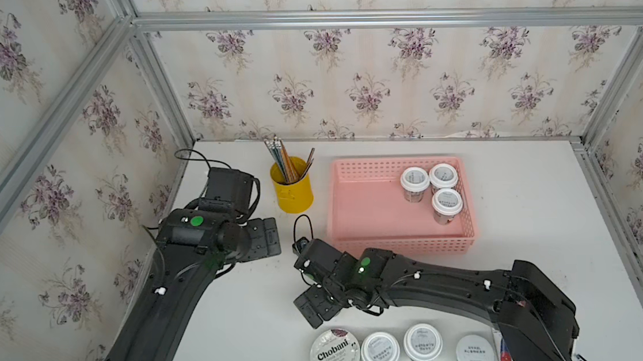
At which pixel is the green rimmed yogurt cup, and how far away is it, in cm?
(474, 355), 78.9 cm
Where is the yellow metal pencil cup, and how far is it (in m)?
(296, 195), 1.002 m
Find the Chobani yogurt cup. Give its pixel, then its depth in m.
(335, 353), 0.799 m
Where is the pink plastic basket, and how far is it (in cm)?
(368, 208), 110.3 cm
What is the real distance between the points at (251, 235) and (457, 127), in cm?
75.2
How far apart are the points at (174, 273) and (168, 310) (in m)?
0.042
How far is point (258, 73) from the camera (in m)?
1.104
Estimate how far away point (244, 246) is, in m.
0.642
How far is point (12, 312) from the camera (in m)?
0.666
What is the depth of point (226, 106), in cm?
117.5
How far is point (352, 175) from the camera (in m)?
1.113
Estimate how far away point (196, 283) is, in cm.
48.8
